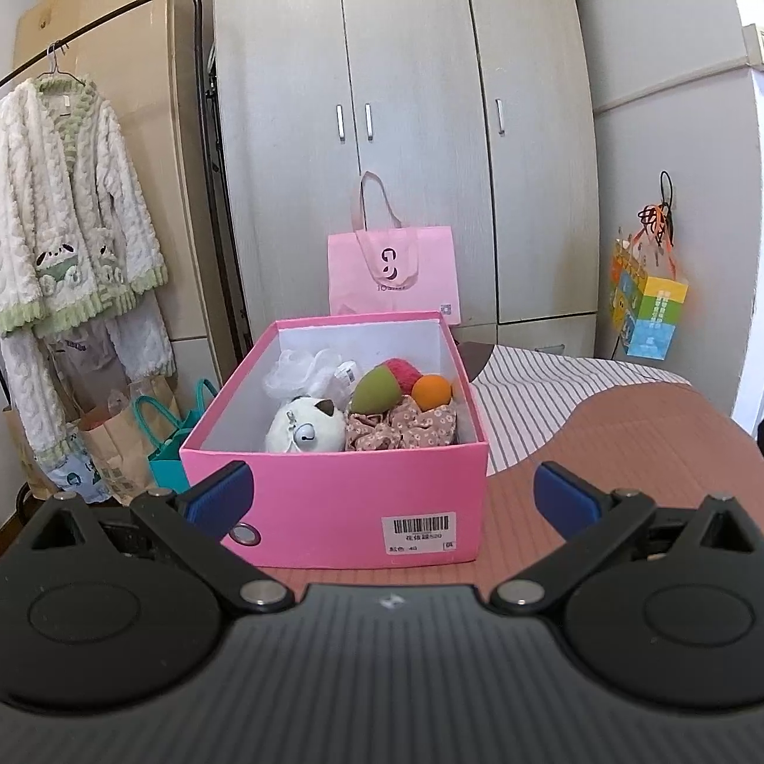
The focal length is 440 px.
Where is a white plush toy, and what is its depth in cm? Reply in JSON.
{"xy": [307, 425], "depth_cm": 36.8}
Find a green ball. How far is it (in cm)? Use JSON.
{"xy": [379, 394], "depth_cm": 41.7}
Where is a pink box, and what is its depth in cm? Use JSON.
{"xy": [356, 508], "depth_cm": 27.2}
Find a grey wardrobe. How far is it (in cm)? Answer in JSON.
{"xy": [461, 101], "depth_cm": 100.4}
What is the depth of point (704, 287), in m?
0.742
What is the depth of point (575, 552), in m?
0.069
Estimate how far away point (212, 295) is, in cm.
128.4
